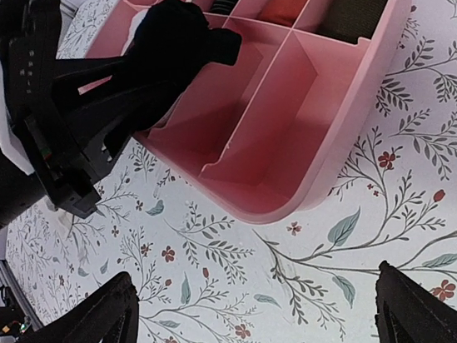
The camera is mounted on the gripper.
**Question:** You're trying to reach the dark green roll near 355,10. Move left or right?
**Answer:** Relative to my fingers, the dark green roll near 355,10 is on my right.

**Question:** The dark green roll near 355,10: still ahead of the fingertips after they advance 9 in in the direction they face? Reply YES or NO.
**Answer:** NO

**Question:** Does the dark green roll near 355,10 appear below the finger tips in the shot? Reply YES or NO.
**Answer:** NO.

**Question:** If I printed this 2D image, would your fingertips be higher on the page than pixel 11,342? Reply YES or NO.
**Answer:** YES.

